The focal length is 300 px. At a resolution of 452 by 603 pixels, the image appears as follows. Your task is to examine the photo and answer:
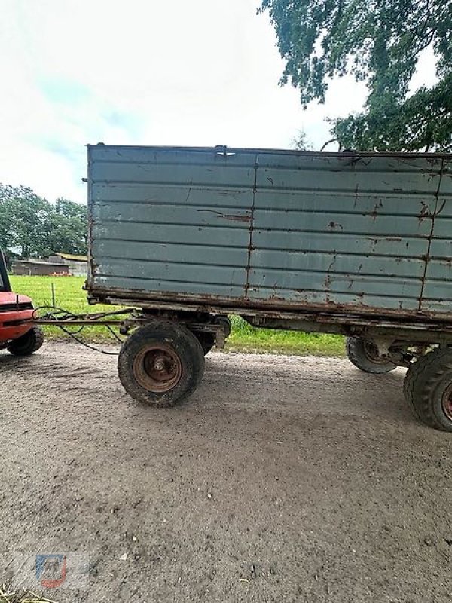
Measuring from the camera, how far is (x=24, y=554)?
1.83 m

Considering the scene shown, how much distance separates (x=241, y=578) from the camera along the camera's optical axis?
1.73 meters

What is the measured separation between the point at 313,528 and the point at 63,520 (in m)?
1.72

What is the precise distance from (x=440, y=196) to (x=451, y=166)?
11.6 inches

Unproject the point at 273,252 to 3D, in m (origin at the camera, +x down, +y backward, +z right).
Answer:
(-0.56, -3.45, 0.54)

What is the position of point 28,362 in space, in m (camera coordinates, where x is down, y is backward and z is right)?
(1.04, -5.22, -3.41)

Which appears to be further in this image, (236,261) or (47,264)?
(47,264)

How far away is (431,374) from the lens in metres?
3.49

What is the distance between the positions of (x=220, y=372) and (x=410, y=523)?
3.21 m

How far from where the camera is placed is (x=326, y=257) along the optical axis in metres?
3.39

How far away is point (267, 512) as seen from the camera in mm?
2215

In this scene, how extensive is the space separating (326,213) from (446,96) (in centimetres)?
659

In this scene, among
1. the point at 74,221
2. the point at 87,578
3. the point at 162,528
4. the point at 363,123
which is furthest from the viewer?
the point at 74,221

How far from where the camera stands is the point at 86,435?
3141 millimetres

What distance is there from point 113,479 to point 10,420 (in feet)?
5.76

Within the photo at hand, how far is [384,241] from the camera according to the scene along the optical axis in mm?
3291

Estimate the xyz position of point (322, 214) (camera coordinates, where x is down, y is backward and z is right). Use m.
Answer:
(-0.96, -3.34, 1.06)

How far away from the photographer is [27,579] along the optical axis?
5.52 ft

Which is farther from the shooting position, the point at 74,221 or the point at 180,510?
the point at 74,221

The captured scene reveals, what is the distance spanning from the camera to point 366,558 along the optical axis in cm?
188

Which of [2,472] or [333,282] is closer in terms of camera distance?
[2,472]

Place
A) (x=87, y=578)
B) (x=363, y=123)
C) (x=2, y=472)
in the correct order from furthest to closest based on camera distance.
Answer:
1. (x=363, y=123)
2. (x=2, y=472)
3. (x=87, y=578)

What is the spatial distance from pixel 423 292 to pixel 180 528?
322 cm
